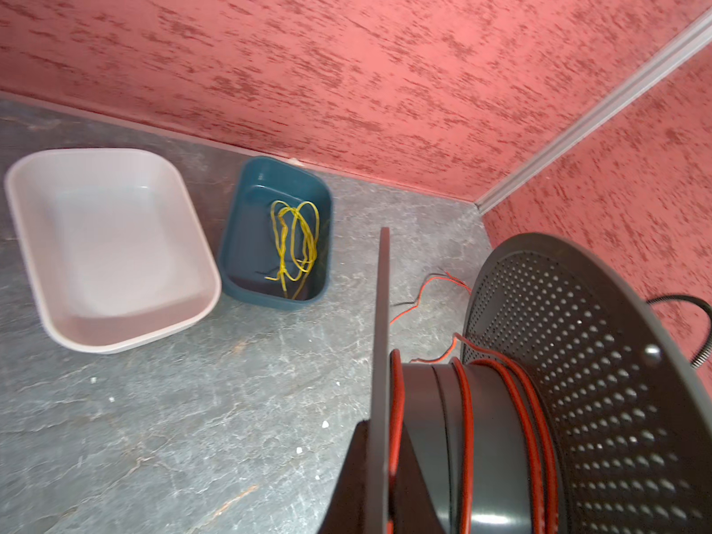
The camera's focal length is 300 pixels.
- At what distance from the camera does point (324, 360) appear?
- Its depth is about 19.9 inches.
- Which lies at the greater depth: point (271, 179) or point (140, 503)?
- Farther: point (271, 179)
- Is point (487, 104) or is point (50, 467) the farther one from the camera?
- Point (487, 104) is deeper.
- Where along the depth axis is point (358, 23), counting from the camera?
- 17.5 inches, roughly.
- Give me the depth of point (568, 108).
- About 26.5 inches.
